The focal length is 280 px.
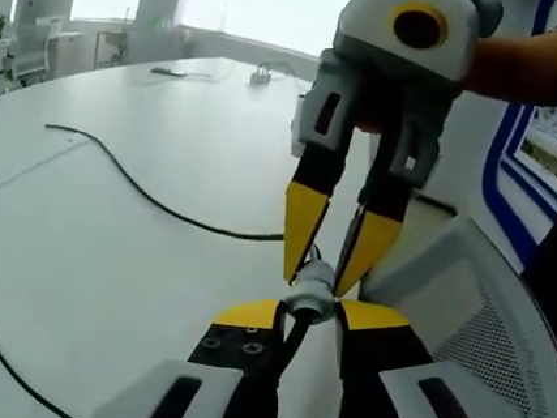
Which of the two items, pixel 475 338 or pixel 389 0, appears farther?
pixel 475 338

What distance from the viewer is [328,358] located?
25.7 cm

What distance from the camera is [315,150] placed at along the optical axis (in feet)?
0.46

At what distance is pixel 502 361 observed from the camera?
14.7 cm

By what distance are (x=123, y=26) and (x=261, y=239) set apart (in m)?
3.60

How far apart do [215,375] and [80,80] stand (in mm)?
1170

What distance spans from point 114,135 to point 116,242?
33.3 centimetres

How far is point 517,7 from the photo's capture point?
3.776ft

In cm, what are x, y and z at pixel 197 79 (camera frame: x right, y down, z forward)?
(-38.1, -57.4, 111.7)

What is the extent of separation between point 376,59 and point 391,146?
0.05 metres

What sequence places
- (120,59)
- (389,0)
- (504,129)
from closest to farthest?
(389,0)
(504,129)
(120,59)

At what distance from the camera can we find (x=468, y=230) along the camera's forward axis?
9.73 inches

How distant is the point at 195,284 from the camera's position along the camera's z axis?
11.79 inches

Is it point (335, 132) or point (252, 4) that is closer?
point (335, 132)

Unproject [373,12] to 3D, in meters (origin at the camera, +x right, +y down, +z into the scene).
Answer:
(0.043, -0.092, 0.100)

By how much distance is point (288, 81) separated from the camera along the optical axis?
160.7 cm

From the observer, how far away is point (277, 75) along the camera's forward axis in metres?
1.74

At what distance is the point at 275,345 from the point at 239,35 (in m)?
2.77

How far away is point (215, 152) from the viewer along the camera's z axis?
57.2 cm

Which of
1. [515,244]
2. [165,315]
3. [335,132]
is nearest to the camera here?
[335,132]

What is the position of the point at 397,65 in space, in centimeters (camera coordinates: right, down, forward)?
(6.4, -7.7, 12.5)

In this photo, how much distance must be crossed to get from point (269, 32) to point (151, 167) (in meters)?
2.28
